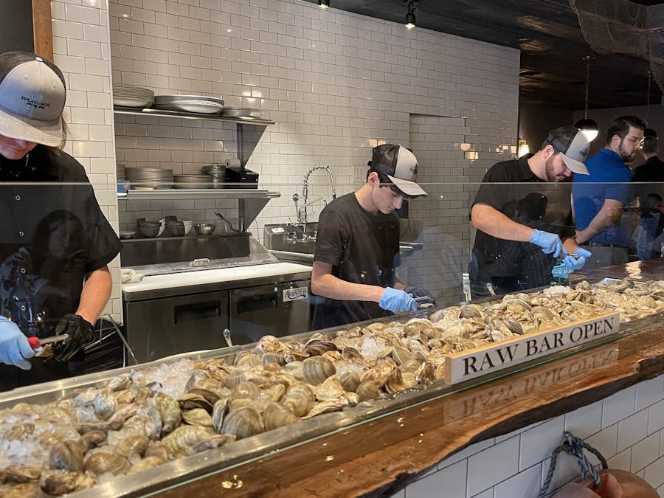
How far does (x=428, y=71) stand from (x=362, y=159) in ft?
4.00

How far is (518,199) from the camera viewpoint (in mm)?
2013

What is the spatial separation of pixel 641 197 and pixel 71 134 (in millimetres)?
2641

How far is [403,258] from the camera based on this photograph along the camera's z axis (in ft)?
5.84

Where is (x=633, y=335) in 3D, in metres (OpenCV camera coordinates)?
(0.84, 0.24, 1.67)

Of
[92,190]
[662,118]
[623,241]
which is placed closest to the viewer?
[92,190]

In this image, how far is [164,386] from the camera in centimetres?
109

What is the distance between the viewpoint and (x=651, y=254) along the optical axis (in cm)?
301

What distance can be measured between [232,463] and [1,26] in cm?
270

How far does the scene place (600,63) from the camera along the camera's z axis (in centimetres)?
732

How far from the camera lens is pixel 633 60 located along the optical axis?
7.08 m

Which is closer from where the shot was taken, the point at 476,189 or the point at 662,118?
the point at 476,189

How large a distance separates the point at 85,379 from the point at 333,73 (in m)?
4.70

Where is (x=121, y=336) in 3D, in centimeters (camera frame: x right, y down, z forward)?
(-48, 20, 142)

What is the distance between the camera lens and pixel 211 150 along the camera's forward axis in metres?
4.80

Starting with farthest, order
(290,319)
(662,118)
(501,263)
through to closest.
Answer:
(662,118) → (501,263) → (290,319)

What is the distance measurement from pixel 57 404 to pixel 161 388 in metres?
0.17

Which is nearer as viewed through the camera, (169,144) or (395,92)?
(169,144)

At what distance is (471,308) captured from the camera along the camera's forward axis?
1647mm

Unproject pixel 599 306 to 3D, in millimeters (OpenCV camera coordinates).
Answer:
(778, 167, 1744)

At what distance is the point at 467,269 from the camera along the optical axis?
76.6 inches

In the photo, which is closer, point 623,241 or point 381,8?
point 623,241

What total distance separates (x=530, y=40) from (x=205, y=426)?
6.42 m
